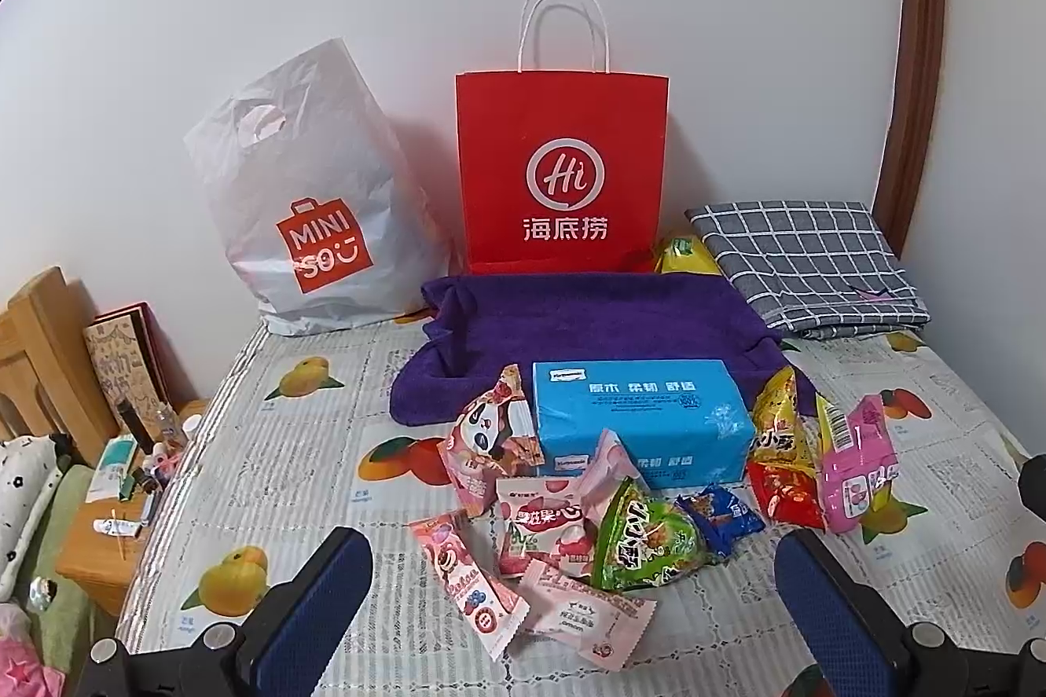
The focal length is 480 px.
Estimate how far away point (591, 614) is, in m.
0.248
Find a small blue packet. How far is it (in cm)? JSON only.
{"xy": [716, 509], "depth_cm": 31.6}
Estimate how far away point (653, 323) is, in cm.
53.2
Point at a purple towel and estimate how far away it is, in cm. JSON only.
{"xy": [493, 321], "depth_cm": 52.6}
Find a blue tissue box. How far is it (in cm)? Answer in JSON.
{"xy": [681, 420], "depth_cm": 32.6}
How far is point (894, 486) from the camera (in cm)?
35.3
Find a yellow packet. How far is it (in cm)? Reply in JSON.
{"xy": [685, 254], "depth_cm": 59.2}
